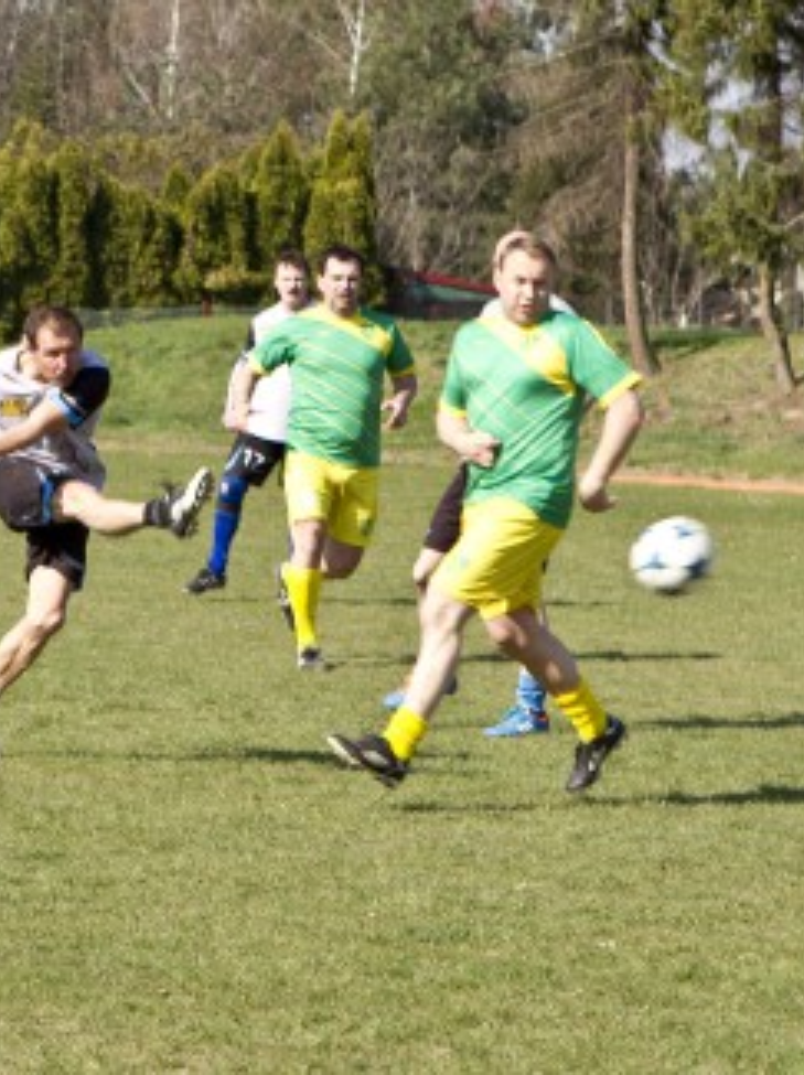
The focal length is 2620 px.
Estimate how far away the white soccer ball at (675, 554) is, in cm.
971.1
